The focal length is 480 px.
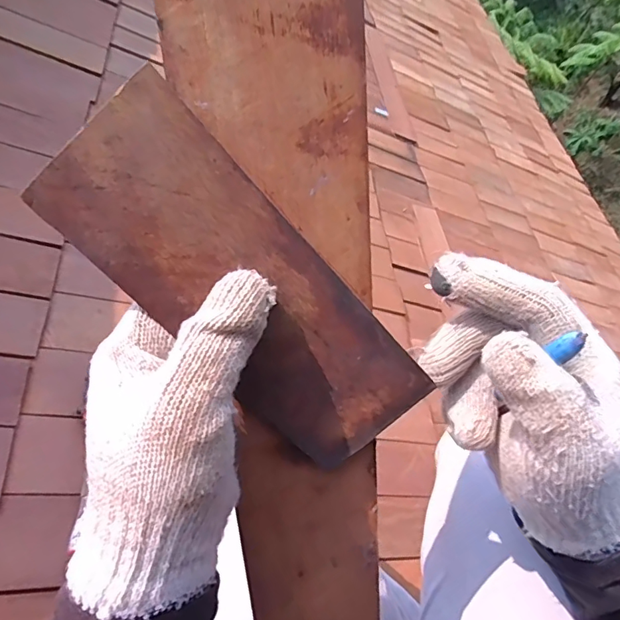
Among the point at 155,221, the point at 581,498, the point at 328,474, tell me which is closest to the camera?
the point at 155,221

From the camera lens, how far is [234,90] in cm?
19.5

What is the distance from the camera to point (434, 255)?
1088 millimetres

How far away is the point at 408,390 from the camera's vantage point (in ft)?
0.81

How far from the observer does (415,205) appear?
3.918ft

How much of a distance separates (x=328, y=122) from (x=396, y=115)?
1.36 meters

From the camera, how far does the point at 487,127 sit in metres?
1.81

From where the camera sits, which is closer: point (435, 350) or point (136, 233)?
point (136, 233)

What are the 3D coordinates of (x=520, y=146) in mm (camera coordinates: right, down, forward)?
(823, -641, 1887)

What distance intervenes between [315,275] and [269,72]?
86mm

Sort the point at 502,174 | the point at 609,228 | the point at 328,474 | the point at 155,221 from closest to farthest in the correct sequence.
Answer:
the point at 155,221 < the point at 328,474 < the point at 502,174 < the point at 609,228

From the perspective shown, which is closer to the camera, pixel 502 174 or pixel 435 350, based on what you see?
pixel 435 350

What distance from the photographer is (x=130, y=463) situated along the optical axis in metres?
0.19

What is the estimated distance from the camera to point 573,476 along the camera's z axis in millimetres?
214

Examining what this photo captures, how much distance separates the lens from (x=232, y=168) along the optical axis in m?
0.20

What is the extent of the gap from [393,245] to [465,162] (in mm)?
619

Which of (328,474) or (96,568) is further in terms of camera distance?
(328,474)

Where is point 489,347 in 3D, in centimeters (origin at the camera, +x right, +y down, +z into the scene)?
(8.2, 1.7, 22.1)

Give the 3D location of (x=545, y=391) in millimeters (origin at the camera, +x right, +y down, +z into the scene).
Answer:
(99, 34, 203)

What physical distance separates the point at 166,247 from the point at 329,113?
0.09 meters

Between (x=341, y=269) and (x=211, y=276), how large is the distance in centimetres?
6.0

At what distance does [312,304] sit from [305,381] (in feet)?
0.13

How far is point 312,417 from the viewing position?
0.24 m
